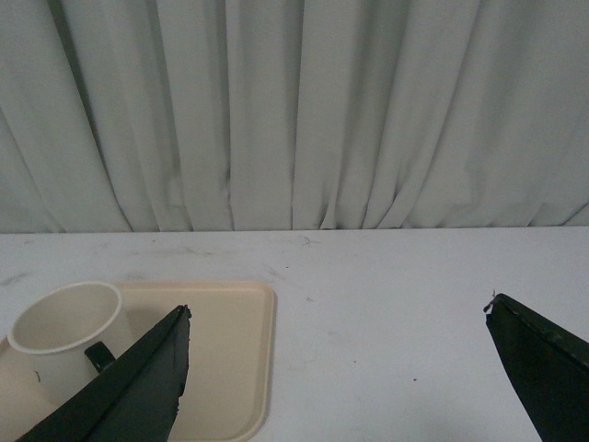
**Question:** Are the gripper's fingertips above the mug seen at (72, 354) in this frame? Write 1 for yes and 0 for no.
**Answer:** 1

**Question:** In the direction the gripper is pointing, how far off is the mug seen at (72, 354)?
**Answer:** approx. 5.4 in

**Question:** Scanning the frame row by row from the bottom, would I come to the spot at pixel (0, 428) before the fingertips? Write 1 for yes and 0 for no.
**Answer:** 1

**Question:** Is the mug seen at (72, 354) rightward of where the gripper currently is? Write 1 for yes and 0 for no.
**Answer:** 0

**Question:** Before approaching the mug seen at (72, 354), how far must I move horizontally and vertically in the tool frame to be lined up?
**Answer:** left: 7.8 in / down: 7.2 in

